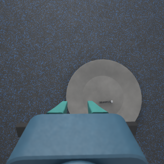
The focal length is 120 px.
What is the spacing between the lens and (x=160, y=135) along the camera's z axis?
0.35 m

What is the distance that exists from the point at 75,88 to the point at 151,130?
0.840 feet

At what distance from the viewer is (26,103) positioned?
33.2cm

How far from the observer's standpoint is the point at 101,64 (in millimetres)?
350

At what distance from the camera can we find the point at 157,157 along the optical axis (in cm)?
34.0

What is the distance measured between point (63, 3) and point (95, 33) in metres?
0.15

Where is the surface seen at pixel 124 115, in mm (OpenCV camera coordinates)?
(123, 97, 339)

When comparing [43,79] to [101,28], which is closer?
[43,79]

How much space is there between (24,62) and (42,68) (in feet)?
0.19

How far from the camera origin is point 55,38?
366 mm

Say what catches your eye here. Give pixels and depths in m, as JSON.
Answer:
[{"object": "bolt", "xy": [106, 101], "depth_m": 0.339}, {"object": "plate", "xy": [104, 88], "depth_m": 0.352}]

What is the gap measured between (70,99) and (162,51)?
0.34 metres

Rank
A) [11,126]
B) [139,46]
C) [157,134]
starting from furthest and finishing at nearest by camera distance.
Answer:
[139,46]
[157,134]
[11,126]

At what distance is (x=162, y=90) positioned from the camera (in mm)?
370

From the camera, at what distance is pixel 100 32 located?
1.252 feet

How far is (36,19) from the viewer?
371 mm

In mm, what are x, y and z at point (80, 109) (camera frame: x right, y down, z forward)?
(-5, 80, 332)
